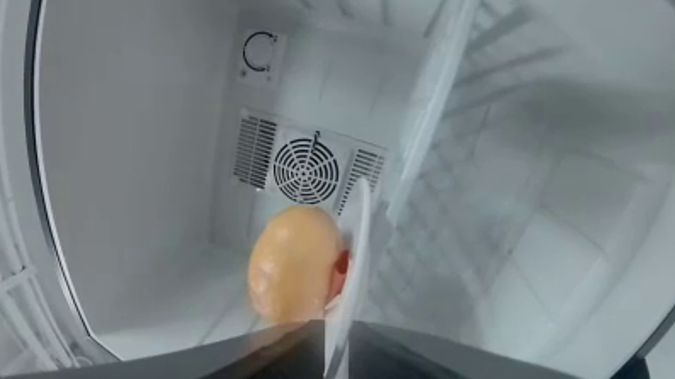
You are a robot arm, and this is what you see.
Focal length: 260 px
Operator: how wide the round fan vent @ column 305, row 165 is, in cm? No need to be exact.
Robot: around 8 cm
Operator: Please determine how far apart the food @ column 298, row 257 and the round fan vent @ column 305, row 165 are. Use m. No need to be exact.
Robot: around 0.17 m
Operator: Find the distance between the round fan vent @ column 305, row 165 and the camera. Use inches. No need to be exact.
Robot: around 12 in
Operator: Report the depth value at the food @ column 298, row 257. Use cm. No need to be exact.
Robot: around 16 cm
